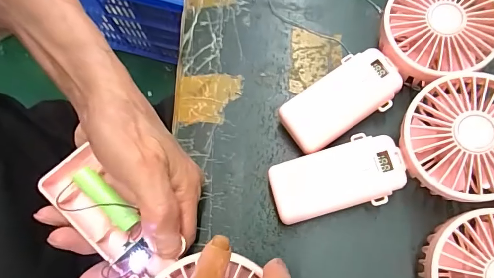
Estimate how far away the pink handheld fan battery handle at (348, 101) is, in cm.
28.2
